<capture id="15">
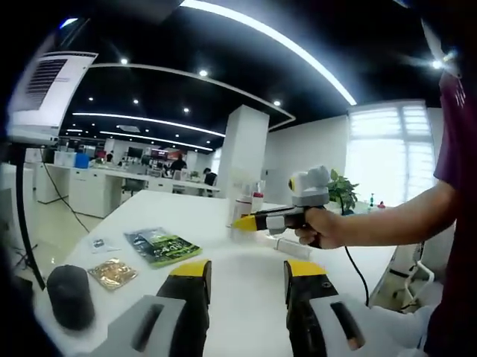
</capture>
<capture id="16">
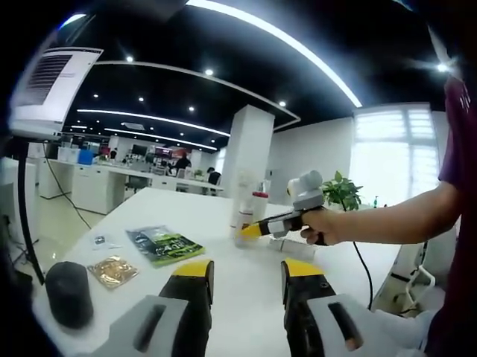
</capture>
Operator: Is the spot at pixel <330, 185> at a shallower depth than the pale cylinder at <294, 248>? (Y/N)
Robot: N
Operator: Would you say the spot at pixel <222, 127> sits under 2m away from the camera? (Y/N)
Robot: N
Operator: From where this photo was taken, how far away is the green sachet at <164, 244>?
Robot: about 0.262m
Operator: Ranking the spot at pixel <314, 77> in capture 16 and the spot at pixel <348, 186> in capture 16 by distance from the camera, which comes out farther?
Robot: the spot at pixel <314, 77> in capture 16
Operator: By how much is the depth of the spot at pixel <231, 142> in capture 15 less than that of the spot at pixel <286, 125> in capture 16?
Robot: 0.488m
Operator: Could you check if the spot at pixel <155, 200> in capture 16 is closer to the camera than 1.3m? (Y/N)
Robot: Y
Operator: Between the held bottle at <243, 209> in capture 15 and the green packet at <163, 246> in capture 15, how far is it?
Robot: about 0.201m
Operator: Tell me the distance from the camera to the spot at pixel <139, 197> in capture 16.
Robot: about 0.602m
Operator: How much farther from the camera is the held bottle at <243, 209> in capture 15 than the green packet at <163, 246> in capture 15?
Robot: about 0.114m
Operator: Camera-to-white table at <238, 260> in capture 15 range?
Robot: about 0.279m
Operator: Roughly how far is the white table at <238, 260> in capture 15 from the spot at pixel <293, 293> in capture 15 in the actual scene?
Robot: about 0.230m
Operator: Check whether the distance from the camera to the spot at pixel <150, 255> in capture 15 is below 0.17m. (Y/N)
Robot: N
